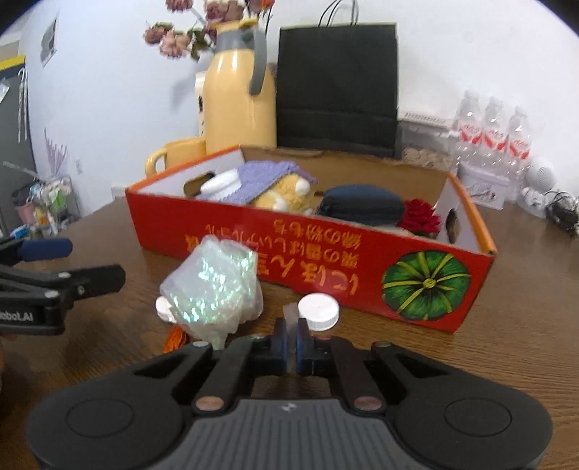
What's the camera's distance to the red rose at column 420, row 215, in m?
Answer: 0.271 m from the camera.
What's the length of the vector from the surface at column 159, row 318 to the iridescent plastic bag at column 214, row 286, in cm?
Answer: Around 7.9 cm, point to point.
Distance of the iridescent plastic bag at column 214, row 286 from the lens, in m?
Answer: Approximately 0.141 m.
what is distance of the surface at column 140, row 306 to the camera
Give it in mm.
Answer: 196 mm from the camera.
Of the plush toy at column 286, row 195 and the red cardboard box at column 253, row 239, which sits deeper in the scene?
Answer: the plush toy
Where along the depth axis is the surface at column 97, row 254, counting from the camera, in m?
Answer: Close to 0.268 m.
